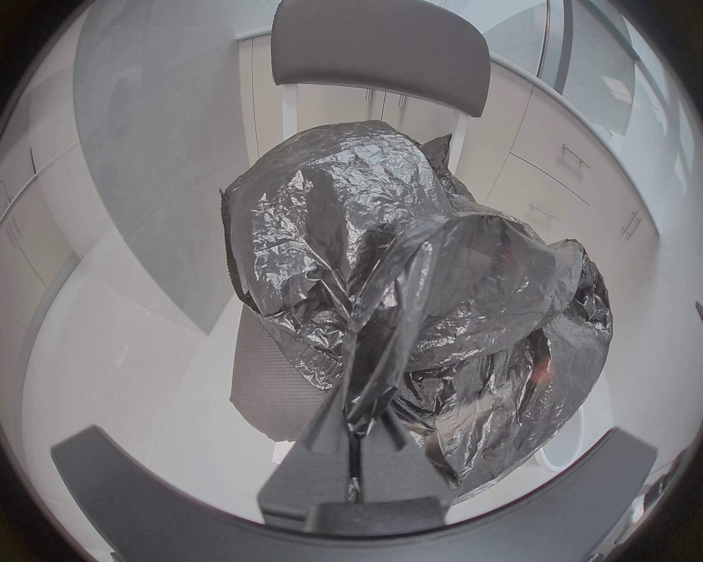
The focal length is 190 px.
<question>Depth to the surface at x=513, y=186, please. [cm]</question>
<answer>43.9</answer>
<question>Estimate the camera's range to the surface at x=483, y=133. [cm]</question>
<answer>36.2</answer>
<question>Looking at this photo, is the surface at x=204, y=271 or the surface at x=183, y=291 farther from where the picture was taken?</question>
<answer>surface at x=204, y=271</answer>
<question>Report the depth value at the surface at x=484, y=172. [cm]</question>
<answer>44.2</answer>
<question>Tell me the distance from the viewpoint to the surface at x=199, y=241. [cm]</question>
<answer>42.2</answer>
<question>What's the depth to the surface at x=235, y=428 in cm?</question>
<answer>37.1</answer>
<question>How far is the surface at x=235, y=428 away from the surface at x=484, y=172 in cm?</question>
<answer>100.1</answer>
